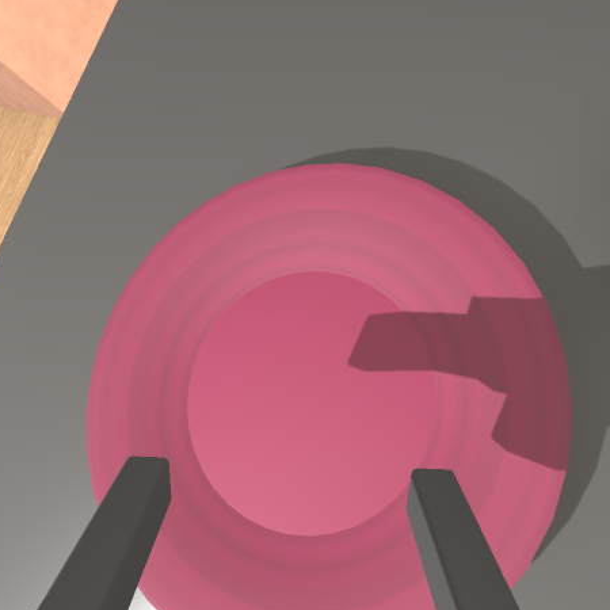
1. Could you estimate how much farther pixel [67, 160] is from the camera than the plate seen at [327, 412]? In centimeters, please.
approximately 10.1 cm
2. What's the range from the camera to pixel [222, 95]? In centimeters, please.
approximately 25.2 cm
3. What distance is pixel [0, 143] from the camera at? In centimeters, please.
approximately 141.1 cm
